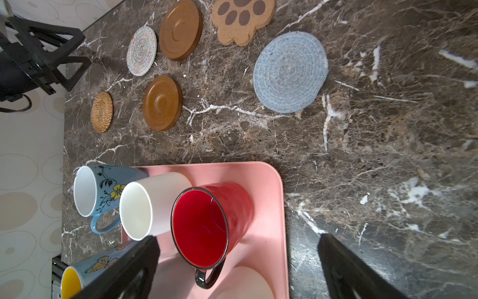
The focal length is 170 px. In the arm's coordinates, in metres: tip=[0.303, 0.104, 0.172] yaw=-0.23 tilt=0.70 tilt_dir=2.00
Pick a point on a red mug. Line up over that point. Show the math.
Red mug: at (208, 210)
Spot straight below the gripper: (289, 193)
Gap right in the image ≈ -0.122 m
Gap up in the image ≈ -0.028 m
Image right, in the arm's axes = (cos(yaw), sin(yaw)) = (cos(-0.23), sin(-0.23)) = (0.974, -0.228)
Image up, in the arm's axes = (-sin(yaw), cos(yaw)) = (0.228, 0.974)
Move = gap right × image right + gap up × image up = -0.122 × (0.974, -0.228) + (-0.028) × (0.228, 0.974) = (-0.125, 0.001) m
Target = tip + move = (0.303, 0.104) + (-0.125, 0.001) = (0.178, 0.105) m
Distance to move = √((-0.125)² + 0.001²) = 0.125 m
Lined up before moving (within 0.02 m)? 0.125 ≥ 0.02, so no
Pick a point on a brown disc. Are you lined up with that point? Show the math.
Brown disc: at (163, 97)
Spot straight below the gripper: (289, 193)
Gap right in the image ≈ -0.254 m
Gap up in the image ≈ 0.171 m
Image right, in the arm's axes = (cos(yaw), sin(yaw)) = (cos(-0.23), sin(-0.23)) = (0.974, -0.228)
Image up, in the arm's axes = (-sin(yaw), cos(yaw)) = (0.228, 0.974)
Move = gap right × image right + gap up × image up = -0.254 × (0.974, -0.228) + 0.171 × (0.228, 0.974) = (-0.208, 0.224) m
Target = tip + move = (0.303, 0.104) + (-0.208, 0.224) = (0.095, 0.328) m
Distance to move = √((-0.208)² + 0.224²) = 0.306 m
Lined up (within 0.02 m)? 0.306 ≥ 0.02, so no
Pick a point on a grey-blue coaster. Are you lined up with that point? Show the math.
Grey-blue coaster: at (291, 69)
Spot straight below the gripper: (289, 193)
Gap right in the image ≈ 0.008 m
Gap up in the image ≈ 0.165 m
Image right, in the arm's axes = (cos(yaw), sin(yaw)) = (cos(-0.23), sin(-0.23)) = (0.974, -0.228)
Image up, in the arm's axes = (-sin(yaw), cos(yaw)) = (0.228, 0.974)
Move = gap right × image right + gap up × image up = 0.008 × (0.974, -0.228) + 0.165 × (0.228, 0.974) = (0.045, 0.159) m
Target = tip + move = (0.303, 0.104) + (0.045, 0.159) = (0.348, 0.263) m
Distance to move = √(0.045² + 0.159²) = 0.165 m
Lined up (within 0.02 m)? 0.165 ≥ 0.02, so no
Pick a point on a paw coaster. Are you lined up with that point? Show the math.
Paw coaster: at (238, 17)
Spot straight below the gripper: (289, 193)
Gap right in the image ≈ -0.076 m
Gap up in the image ≈ 0.270 m
Image right, in the arm's axes = (cos(yaw), sin(yaw)) = (cos(-0.23), sin(-0.23)) = (0.974, -0.228)
Image up, in the arm's axes = (-sin(yaw), cos(yaw)) = (0.228, 0.974)
Move = gap right × image right + gap up × image up = -0.076 × (0.974, -0.228) + 0.270 × (0.228, 0.974) = (-0.012, 0.280) m
Target = tip + move = (0.303, 0.104) + (-0.012, 0.280) = (0.291, 0.384) m
Distance to move = √((-0.012)² + 0.280²) = 0.280 m
Lined up (within 0.02 m)? 0.280 ≥ 0.02, so no
